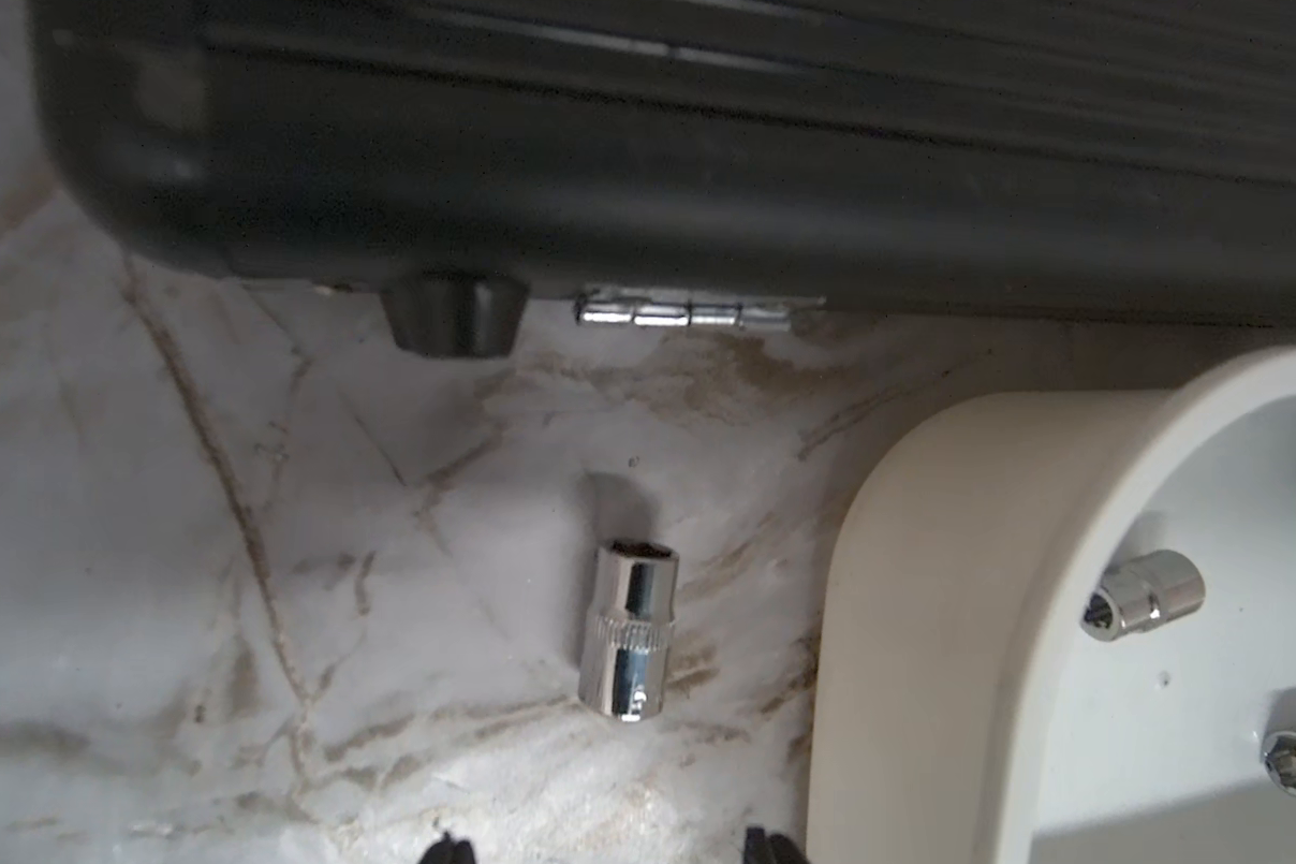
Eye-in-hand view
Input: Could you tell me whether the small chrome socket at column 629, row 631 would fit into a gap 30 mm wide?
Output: yep
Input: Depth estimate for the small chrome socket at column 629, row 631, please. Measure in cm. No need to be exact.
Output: approx. 13 cm
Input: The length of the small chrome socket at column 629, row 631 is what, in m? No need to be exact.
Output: approx. 0.03 m
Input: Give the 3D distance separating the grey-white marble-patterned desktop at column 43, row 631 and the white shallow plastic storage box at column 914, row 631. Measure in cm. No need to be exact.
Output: approx. 14 cm
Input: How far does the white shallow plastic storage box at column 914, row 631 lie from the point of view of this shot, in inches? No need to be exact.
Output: approx. 5 in
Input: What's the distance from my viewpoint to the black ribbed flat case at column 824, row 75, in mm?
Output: approx. 75 mm
